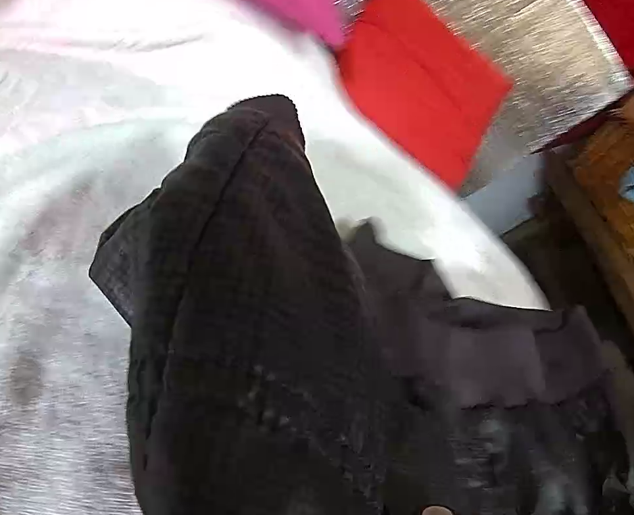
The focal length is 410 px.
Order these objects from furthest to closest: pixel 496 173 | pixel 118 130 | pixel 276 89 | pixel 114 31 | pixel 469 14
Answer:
pixel 496 173
pixel 469 14
pixel 276 89
pixel 114 31
pixel 118 130

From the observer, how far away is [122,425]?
155mm

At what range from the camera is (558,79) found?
2.743 ft

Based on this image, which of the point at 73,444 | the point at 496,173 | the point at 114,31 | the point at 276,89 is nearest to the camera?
the point at 73,444

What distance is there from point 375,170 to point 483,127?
487 millimetres

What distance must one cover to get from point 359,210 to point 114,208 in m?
0.253

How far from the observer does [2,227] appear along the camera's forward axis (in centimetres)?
16.4

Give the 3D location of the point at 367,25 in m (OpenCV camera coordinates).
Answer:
(0.102, -0.471, 0.710)

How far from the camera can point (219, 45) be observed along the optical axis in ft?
1.331

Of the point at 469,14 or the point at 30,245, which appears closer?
the point at 30,245

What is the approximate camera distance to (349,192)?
424 millimetres

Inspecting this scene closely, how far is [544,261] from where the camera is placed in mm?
1173

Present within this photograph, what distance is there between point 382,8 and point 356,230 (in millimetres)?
637

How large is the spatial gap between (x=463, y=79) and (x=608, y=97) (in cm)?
43.9

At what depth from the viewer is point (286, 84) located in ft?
1.500

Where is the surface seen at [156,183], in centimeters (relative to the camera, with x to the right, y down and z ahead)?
(-10.7, -5.4, 25.8)

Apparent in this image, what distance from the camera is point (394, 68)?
730 mm

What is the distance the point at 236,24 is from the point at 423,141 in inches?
18.28

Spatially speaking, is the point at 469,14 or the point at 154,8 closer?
the point at 154,8

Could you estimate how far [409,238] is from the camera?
1.476 ft

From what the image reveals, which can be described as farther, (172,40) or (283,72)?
(283,72)

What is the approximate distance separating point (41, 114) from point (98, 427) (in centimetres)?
22.2

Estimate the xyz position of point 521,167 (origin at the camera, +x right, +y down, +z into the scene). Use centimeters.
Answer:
(60.2, -29.1, 107.5)
